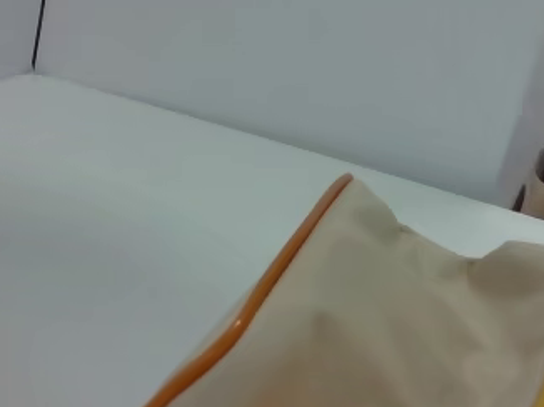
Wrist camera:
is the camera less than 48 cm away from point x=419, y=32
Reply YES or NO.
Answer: NO
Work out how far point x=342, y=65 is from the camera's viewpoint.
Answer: 84.2 cm
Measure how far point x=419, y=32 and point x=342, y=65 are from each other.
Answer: 6.6 cm
